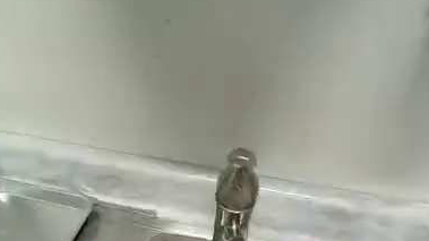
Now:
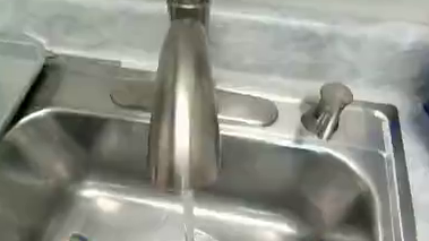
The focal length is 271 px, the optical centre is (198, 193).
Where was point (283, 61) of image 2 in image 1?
[314, 227]
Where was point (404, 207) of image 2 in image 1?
out of view
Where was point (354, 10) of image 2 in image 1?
[381, 193]
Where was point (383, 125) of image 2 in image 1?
out of view
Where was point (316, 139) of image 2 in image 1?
out of view
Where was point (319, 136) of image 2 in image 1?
out of view
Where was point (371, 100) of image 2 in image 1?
out of view
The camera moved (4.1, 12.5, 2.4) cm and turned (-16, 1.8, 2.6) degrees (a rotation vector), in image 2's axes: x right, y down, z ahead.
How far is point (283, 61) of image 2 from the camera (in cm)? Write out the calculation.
In image 1: (314, 227)
Lens distortion: small
With the camera's turn undone = (314, 227) rotated by (16, -1.8, -2.6) degrees = (304, 146)
Parallax in y = 146 - 61 = 85 px
Pixels from centre = 146 - 193 = -47 px
Depth = (focal length * move down - pixels from centre * move ahead) / parallax = (271 * 12.5 - (-47) * 2.4) / 85 = (3387.5 - (-112.8)) / 85 = 3500.3 / 85 = 41.2 cm
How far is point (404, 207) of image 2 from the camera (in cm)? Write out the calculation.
In image 1: out of view, so can't triangulate
Estimated depth ~ 35.0 cm
